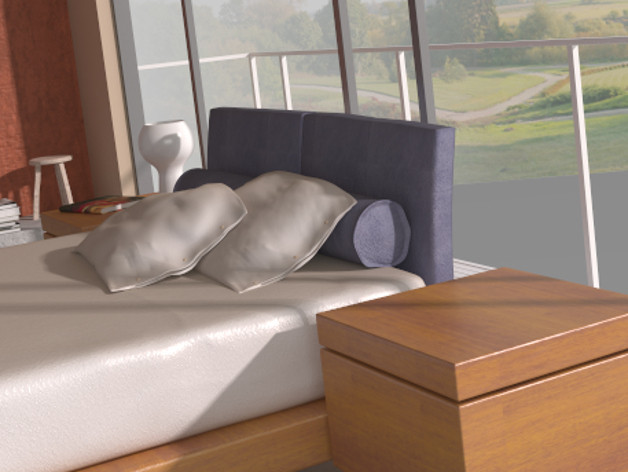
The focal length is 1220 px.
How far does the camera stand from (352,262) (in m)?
3.45

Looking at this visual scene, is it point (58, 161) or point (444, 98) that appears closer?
point (58, 161)

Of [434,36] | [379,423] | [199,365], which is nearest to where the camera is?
[379,423]

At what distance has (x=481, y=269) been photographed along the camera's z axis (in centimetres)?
543

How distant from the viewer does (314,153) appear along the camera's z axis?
3.96 metres

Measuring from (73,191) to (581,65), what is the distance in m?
16.8

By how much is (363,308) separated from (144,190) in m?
4.31

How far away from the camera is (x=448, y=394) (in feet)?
8.12

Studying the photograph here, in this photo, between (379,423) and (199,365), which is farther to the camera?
(199,365)

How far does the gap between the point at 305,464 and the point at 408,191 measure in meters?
0.82

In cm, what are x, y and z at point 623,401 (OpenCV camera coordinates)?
(68, 36, 264)

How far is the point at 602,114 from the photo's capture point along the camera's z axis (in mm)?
22856

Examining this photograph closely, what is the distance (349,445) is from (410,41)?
2100 centimetres

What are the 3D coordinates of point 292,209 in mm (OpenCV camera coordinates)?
(-60, -75, 3503)

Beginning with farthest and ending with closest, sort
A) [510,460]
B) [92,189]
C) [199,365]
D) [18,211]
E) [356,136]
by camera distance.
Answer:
1. [92,189]
2. [18,211]
3. [356,136]
4. [199,365]
5. [510,460]

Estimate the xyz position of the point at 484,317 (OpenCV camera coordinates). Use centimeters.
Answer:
(38, 18, 275)

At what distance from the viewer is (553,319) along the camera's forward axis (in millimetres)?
2652

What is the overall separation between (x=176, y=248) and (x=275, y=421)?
782 millimetres

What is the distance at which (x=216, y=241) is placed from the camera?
3.60m

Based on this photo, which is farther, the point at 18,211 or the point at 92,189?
the point at 92,189

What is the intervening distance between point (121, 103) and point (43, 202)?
88cm

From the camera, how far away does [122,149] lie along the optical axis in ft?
23.2

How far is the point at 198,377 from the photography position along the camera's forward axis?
9.78 feet
